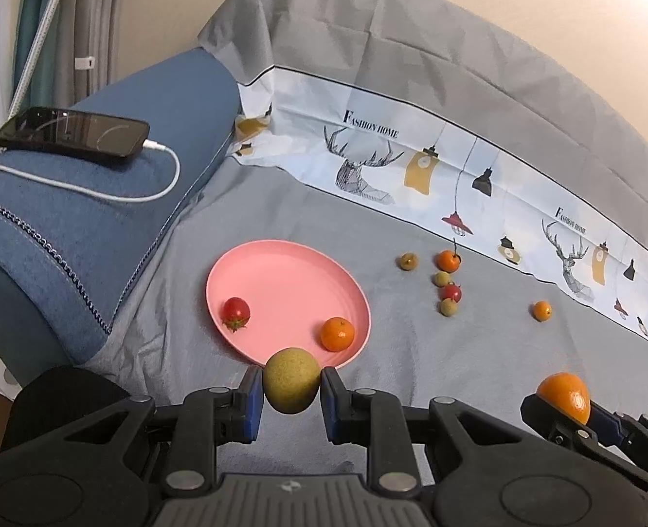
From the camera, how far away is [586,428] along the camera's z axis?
0.14 meters

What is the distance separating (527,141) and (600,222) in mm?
345

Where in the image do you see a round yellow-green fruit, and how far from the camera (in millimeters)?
(291,377), 129 millimeters

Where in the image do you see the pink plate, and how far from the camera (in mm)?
(283, 282), 455 mm

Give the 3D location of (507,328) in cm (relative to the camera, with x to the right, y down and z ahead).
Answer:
(31.5, 10.4, 55.5)

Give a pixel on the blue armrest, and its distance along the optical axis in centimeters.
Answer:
[59,234], 22.6 centimeters

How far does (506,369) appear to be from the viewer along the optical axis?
48.5 cm

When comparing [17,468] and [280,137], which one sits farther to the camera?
[280,137]

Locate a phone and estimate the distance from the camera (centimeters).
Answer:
[72, 132], 27.5 centimeters

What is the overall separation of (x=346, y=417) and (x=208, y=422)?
0.129 feet

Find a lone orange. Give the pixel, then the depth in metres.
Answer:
(542, 310), 0.601 metres

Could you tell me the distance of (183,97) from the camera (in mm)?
460

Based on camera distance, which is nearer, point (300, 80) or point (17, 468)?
point (17, 468)

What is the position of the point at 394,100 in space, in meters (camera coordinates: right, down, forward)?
(0.153, -0.343, 0.699)

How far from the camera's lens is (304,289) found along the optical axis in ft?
1.50

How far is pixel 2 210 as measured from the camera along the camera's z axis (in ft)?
0.64

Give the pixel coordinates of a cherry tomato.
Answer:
(235, 311)

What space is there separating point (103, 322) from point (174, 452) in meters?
0.26

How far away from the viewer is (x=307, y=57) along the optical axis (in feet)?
2.15

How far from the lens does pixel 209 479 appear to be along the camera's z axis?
0.06 meters

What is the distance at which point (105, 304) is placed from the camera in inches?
10.91

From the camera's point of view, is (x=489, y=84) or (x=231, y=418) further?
(x=489, y=84)

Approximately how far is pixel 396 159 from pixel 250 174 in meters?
0.33
